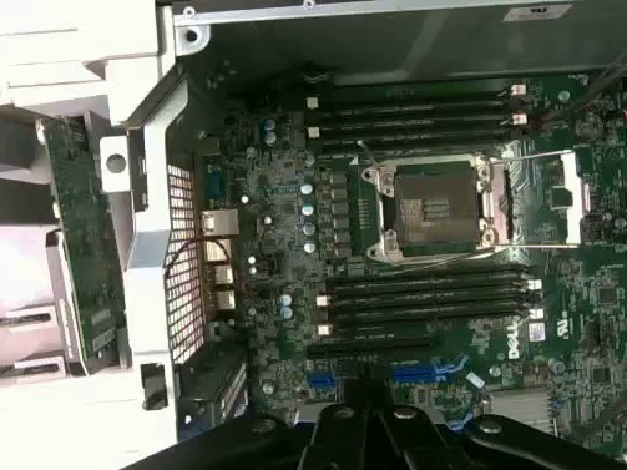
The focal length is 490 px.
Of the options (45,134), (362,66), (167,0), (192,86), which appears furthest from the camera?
(362,66)

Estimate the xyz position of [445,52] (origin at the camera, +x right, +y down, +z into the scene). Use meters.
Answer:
(0.080, -0.111, 0.293)

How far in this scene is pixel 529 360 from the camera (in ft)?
1.153

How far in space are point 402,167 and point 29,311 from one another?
0.927 ft

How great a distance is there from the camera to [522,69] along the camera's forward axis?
33.5 cm

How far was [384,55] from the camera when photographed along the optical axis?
29.5 cm

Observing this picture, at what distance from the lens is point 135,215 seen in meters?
0.221

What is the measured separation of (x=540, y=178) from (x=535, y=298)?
0.282ft

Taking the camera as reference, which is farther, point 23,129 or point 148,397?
point 23,129

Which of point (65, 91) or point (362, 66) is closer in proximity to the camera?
point (362, 66)

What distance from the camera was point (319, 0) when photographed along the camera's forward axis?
0.201 m

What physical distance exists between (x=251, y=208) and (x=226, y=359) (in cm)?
10.5

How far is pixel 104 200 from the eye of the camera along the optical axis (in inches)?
13.59

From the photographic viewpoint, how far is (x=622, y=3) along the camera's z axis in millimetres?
228

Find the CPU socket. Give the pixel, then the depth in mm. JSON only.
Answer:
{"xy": [434, 208], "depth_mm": 347}

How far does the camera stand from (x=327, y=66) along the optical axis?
31.3 cm

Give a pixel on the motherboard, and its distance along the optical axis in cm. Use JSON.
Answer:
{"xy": [298, 232], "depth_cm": 35.3}

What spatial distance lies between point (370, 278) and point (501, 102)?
0.511ft

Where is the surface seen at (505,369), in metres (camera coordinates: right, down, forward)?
(0.140, 0.098, 0.352)
